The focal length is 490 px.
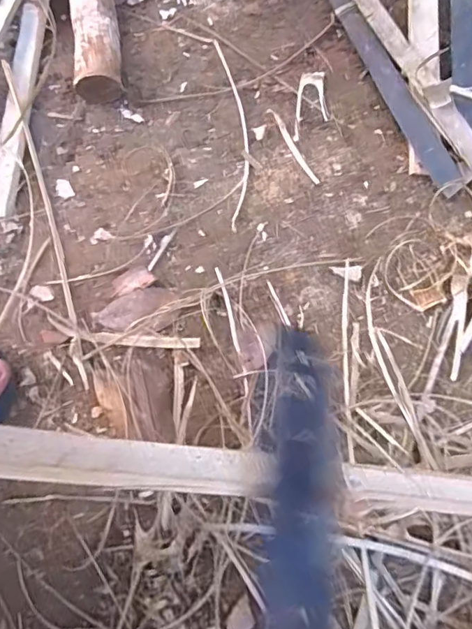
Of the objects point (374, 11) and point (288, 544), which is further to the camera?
point (374, 11)

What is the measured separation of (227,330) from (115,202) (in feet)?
0.701

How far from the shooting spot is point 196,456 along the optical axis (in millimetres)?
377

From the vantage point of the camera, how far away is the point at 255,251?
1.927 feet

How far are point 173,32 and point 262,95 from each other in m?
0.169

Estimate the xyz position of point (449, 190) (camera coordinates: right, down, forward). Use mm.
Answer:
(266, -158, 609)

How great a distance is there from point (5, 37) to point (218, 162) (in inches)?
14.18

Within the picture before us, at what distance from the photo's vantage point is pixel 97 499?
0.525 meters

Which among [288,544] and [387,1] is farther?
[387,1]

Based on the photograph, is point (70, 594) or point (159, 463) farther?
point (70, 594)

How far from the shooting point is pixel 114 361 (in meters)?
0.556

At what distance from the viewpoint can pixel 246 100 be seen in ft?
2.066

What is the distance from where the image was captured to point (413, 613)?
509 mm

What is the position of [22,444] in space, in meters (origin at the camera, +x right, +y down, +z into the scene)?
(-0.141, 0.082, 0.340)

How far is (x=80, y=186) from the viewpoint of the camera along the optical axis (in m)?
0.594

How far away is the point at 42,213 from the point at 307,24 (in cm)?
47.1

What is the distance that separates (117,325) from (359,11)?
1.777ft

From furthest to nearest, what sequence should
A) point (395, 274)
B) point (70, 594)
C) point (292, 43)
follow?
point (292, 43) > point (395, 274) > point (70, 594)

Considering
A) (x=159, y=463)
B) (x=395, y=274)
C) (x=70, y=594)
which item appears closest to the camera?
(x=159, y=463)

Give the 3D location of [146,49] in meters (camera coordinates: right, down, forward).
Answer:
(-0.129, -0.381, 0.640)

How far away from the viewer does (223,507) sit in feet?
1.743

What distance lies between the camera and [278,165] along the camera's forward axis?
616 mm

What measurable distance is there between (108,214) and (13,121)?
180 millimetres
